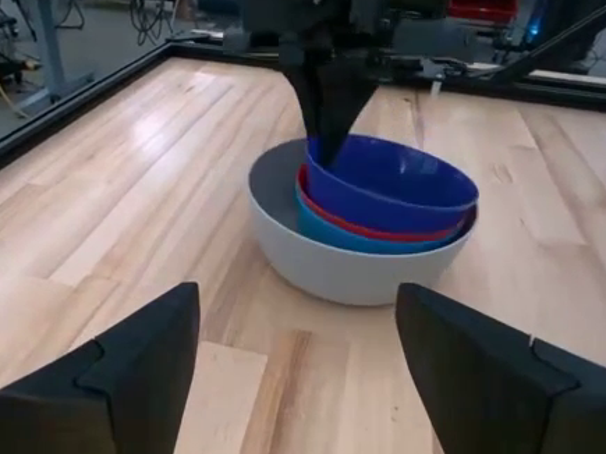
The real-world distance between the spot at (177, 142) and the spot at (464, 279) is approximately 31 centimeters.
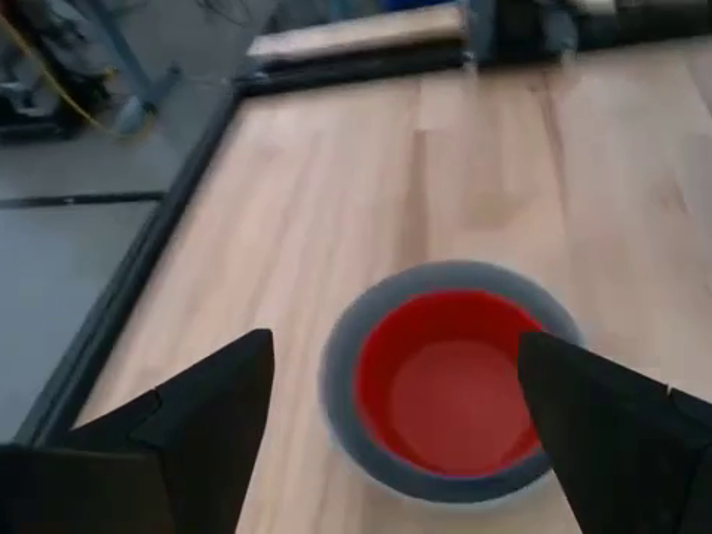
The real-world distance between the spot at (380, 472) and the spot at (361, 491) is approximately 6 centimeters.
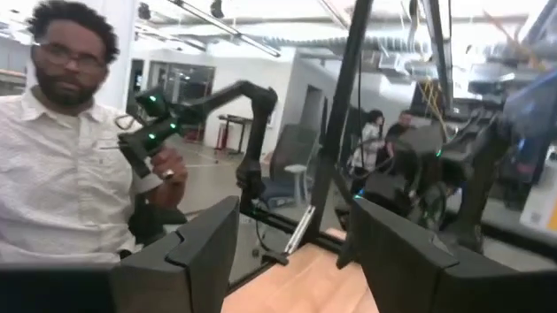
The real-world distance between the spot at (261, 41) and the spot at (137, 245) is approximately 452 centimeters.
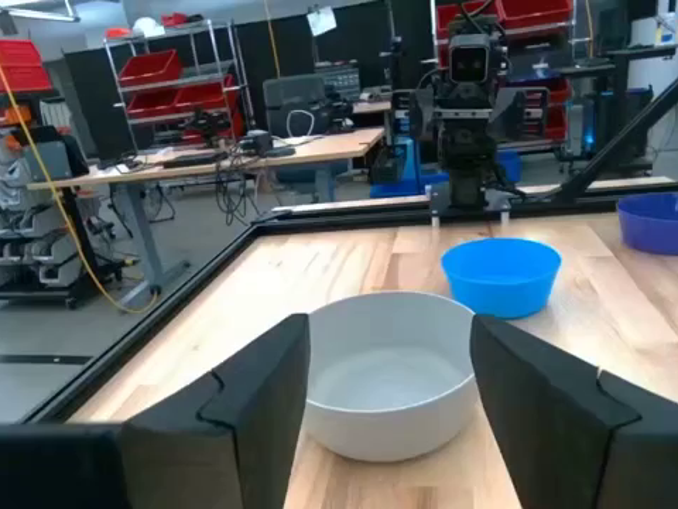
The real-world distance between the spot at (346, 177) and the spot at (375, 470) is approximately 298 centimeters.
